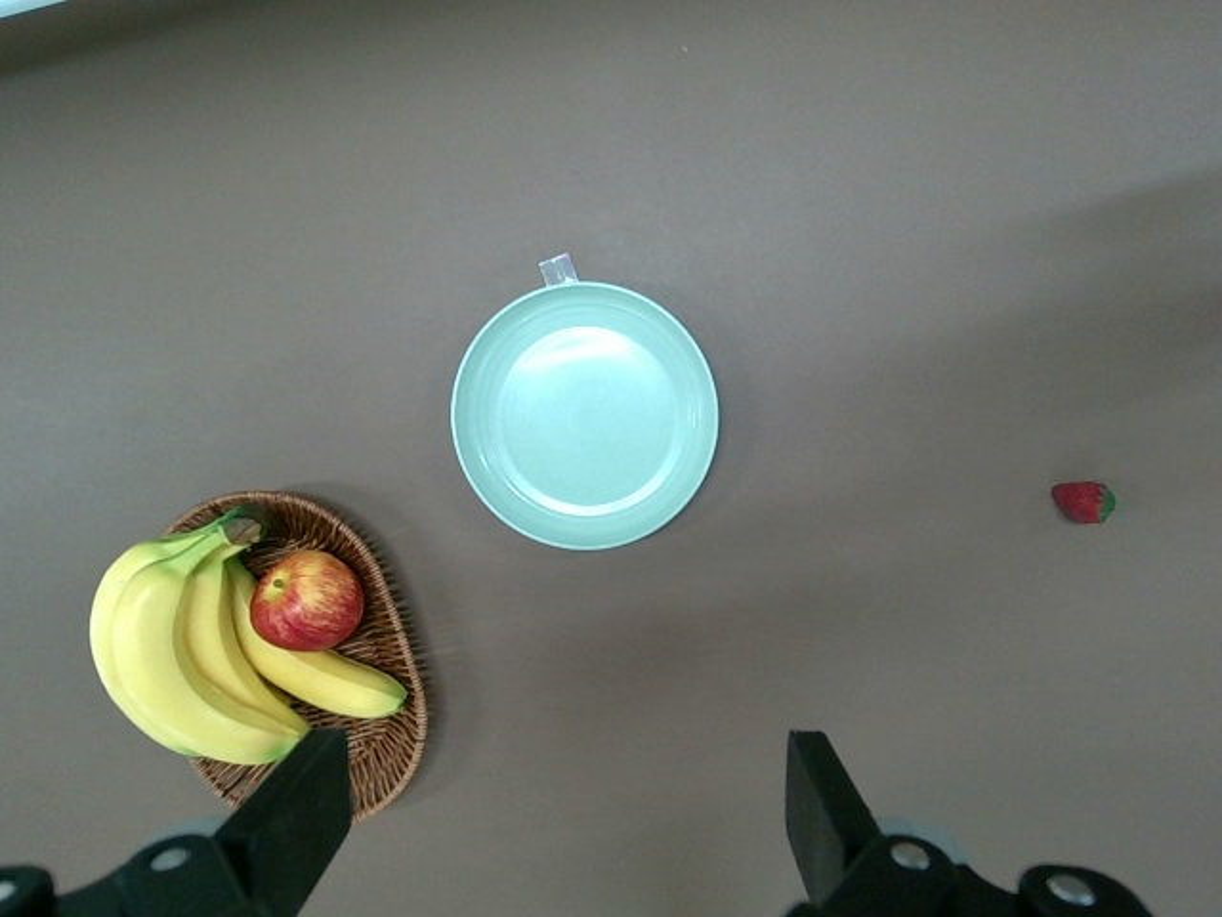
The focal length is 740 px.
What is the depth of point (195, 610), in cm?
51.9
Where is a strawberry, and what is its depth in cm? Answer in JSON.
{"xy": [1083, 501], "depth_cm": 53.4}
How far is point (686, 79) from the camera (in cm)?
53.8
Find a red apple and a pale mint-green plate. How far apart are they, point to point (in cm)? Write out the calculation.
Red apple: pixel (308, 606), depth ≈ 52.6 cm
Pale mint-green plate: pixel (583, 411), depth ≈ 56.6 cm
Offset in the image plane ≈ 24.1 cm
Depth offset = 56.6 − 52.6 = 4.0 cm
Total distance = √(offset in the image plane² + depth offset²) = √(24.1² + 4.0²) = 24.4 cm
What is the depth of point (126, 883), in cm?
9.9
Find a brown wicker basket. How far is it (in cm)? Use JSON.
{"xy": [384, 746], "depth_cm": 59.9}
